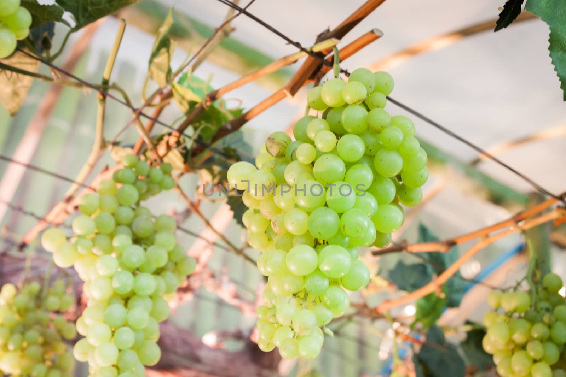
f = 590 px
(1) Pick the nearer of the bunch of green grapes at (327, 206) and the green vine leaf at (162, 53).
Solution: The bunch of green grapes.
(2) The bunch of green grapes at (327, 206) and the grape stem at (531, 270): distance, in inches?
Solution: 11.9in or so.
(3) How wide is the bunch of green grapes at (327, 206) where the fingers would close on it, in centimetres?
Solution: I'd estimate 11.5cm.
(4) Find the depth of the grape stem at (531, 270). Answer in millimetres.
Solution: I'd say 584mm.
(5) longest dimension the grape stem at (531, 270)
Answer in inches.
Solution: Roughly 2.7in at its longest.
